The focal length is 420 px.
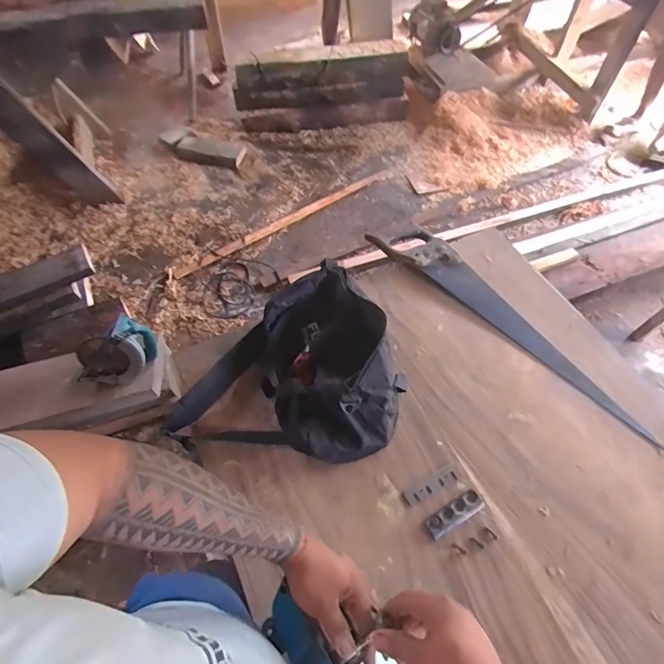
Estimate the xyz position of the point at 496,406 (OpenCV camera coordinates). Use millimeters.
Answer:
(318, 145, 808)

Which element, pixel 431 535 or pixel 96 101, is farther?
pixel 96 101

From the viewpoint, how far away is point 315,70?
221.2cm

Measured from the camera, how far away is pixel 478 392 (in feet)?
2.719

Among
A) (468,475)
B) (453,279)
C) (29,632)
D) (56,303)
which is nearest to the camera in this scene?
(29,632)

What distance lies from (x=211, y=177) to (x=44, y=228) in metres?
0.818

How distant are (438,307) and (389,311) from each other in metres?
0.116

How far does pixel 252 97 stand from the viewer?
2297 mm

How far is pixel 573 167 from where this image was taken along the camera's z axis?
7.790 ft

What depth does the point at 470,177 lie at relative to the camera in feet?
7.431

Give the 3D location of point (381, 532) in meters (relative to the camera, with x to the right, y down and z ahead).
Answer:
(0.082, 0.333, 0.693)

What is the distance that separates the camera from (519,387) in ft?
2.708

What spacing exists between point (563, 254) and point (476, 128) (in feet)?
3.579

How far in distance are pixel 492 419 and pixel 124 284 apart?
167.8cm

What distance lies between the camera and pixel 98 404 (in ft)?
4.517

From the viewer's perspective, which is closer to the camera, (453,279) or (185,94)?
(453,279)

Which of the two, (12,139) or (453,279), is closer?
(453,279)

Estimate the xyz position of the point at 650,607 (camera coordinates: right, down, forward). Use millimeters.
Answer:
(484, 418, 633)

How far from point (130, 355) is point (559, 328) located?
1.199 m

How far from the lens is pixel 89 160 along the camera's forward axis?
2133mm

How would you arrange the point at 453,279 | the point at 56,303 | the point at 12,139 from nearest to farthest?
the point at 453,279, the point at 56,303, the point at 12,139

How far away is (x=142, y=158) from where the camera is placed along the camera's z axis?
2.092 meters

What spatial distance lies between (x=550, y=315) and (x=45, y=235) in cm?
213.9
